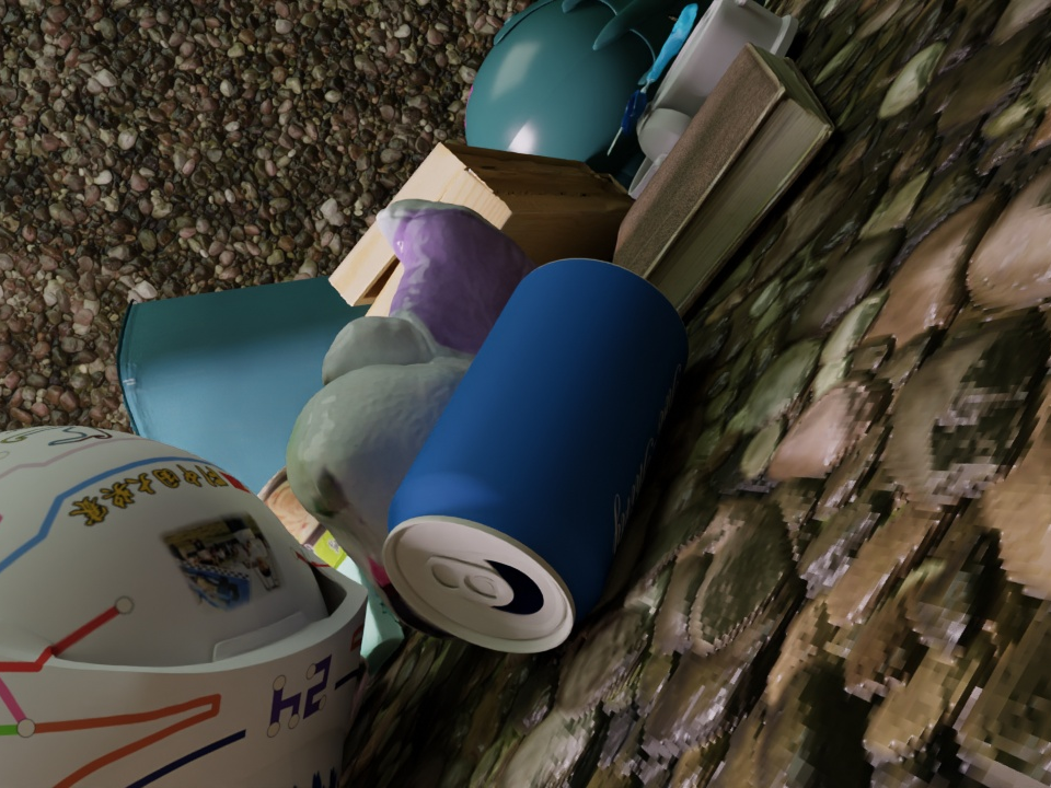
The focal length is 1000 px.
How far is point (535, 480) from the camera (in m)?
0.342
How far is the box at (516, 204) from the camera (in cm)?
72.4
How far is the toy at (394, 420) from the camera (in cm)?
48.0
